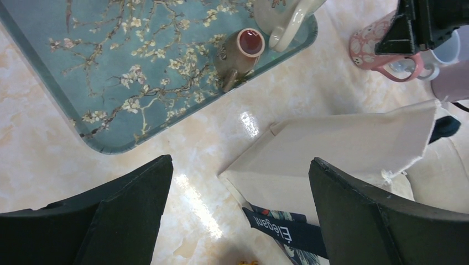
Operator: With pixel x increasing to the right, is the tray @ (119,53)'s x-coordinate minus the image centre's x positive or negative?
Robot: negative
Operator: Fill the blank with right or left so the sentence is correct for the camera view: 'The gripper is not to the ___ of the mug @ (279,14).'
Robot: right
